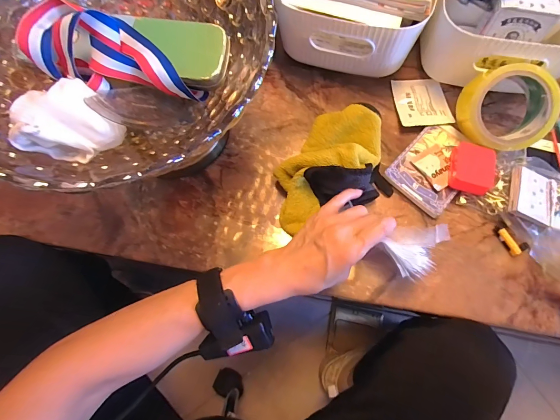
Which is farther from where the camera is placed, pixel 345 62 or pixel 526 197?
pixel 345 62

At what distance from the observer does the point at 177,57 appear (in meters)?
0.286

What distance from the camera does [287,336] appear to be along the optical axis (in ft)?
2.567

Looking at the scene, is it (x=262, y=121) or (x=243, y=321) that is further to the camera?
(x=262, y=121)

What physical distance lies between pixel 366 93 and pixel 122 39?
0.319m

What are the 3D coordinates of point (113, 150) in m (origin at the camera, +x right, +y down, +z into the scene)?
(-0.158, -0.059, 0.307)

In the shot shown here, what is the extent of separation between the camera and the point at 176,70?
28.5 cm

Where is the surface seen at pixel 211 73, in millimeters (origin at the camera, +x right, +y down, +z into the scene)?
(-64, -131, 294)

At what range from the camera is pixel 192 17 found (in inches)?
13.20

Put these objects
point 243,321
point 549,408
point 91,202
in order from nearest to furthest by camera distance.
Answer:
point 243,321
point 91,202
point 549,408

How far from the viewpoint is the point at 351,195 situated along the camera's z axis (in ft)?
1.125

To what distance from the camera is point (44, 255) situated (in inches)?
17.17

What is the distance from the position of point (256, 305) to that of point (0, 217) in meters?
0.368

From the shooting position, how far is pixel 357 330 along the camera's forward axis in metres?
0.758

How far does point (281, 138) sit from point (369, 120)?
122 millimetres

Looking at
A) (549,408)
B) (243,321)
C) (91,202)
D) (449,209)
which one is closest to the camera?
(243,321)

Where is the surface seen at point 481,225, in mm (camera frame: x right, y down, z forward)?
(252, 18, 383)

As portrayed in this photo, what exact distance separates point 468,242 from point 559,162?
16.3cm

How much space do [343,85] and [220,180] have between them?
23.3 cm

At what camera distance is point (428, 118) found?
410 millimetres

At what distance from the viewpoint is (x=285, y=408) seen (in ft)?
2.392

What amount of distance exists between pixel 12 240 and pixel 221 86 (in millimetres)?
320

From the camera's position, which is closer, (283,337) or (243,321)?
(243,321)
